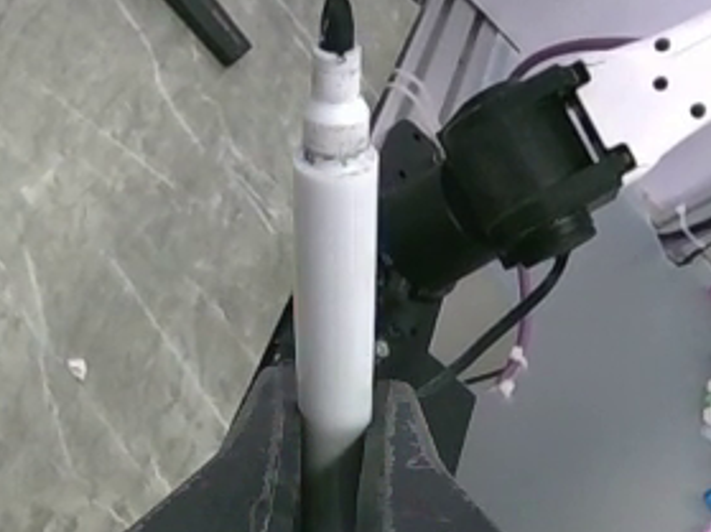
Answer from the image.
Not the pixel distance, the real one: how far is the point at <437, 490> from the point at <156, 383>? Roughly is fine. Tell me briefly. approx 35 cm
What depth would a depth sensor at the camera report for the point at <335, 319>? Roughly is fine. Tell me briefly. 11 cm, roughly.
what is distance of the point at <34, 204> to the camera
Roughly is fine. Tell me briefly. 43 cm, roughly.
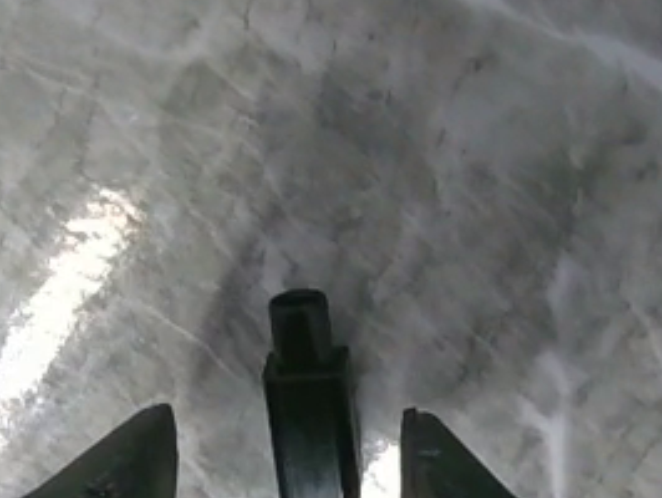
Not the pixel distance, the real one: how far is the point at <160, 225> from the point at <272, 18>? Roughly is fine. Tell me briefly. approx 4 cm
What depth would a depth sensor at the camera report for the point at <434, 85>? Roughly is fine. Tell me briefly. 14 cm, roughly.
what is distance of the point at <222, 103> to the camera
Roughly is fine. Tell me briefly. 15 cm, roughly.
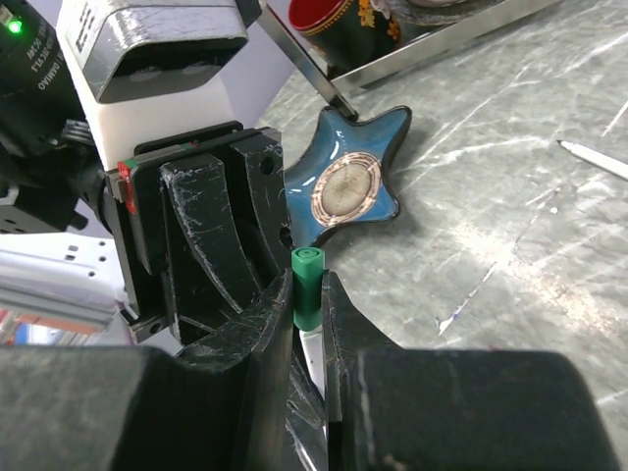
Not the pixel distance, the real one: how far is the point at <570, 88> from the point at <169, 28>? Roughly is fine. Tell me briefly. approx 39 cm
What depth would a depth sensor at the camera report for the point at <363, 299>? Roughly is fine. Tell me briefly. 41 cm, roughly.
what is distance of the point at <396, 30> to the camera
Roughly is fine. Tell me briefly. 50 cm, roughly.
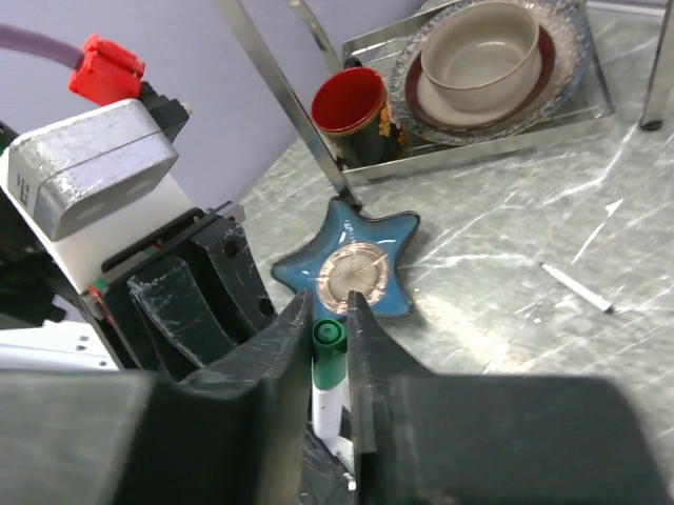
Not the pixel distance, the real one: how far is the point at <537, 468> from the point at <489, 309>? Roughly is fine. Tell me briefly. approx 47 cm
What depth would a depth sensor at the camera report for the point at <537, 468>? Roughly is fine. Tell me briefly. 3 cm, roughly.
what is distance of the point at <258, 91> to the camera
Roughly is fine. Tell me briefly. 70 cm, roughly.
